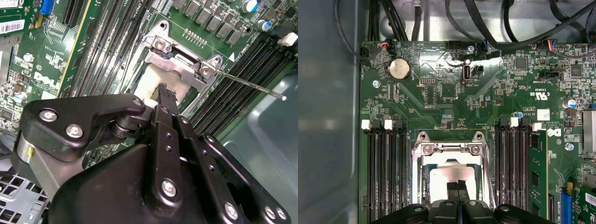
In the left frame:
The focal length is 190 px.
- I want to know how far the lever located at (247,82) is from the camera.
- About 0.123 m
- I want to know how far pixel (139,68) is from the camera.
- About 0.167 m
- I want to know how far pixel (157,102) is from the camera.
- About 0.139 m
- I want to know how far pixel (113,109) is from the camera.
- About 0.096 m
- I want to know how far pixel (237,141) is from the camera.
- About 0.188 m
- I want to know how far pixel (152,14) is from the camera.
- About 0.145 m
